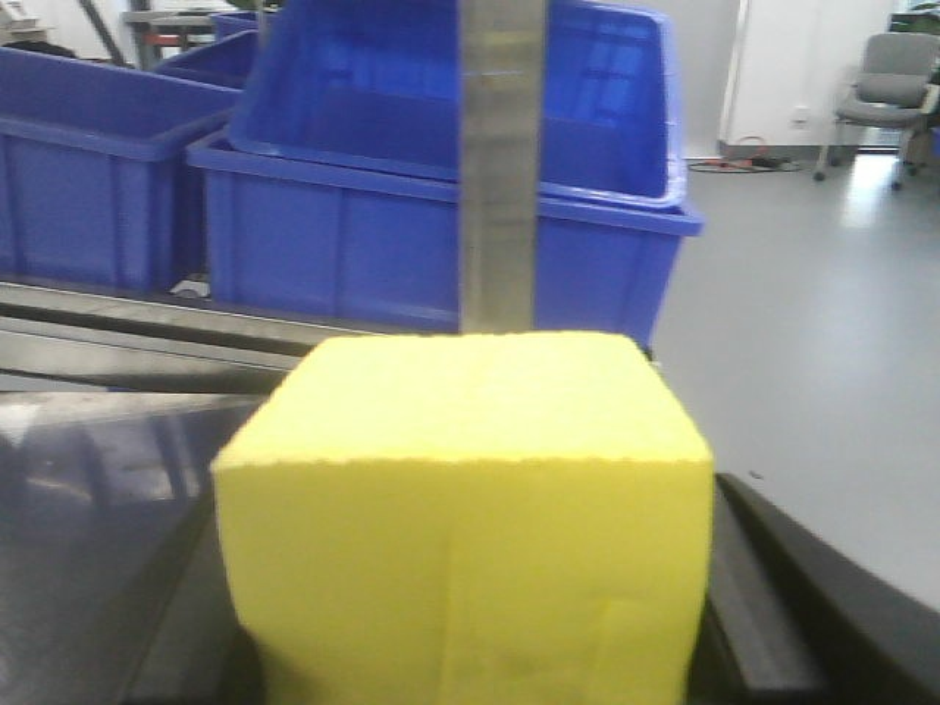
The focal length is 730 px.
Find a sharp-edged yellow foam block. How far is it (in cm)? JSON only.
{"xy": [464, 520], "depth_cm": 7.6}
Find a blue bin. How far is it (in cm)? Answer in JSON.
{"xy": [99, 190], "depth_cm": 66.6}
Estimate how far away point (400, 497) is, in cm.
7.5
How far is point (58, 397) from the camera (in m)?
0.634
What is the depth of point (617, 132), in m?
0.929
